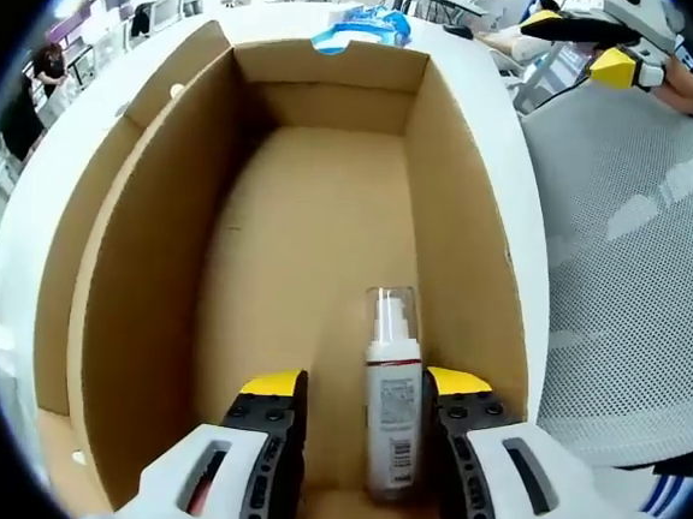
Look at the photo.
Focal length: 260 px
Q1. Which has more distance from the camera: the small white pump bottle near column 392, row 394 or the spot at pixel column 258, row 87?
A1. spot at pixel column 258, row 87

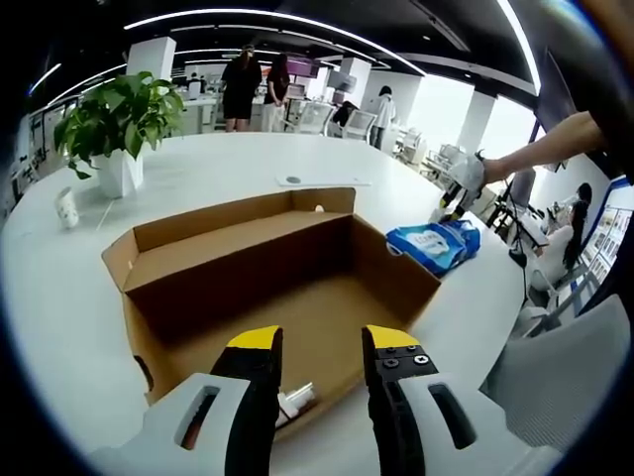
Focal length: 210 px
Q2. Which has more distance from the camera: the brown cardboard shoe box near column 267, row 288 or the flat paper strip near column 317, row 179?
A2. flat paper strip

